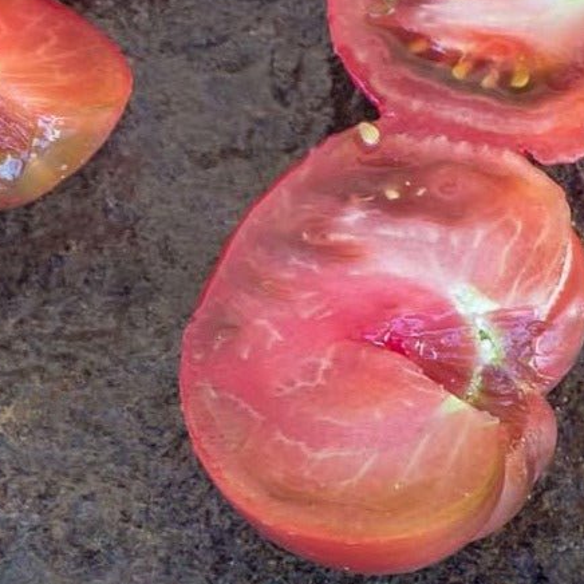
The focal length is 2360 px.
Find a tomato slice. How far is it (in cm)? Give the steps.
Location: (386, 350)
Edge pixels: (289, 547), (486, 149)
Size in pixels = √((486 - 289)² + (547 - 149)²) = 444 px
Physical size ≈ 8.6 cm
Distance from the camera = focal length · physical size / size in pixels = 2360 · 8.6 / 444 = 45.7 cm
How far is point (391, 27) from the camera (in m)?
0.477
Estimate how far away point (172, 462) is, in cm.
48.5
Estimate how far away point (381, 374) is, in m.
0.454
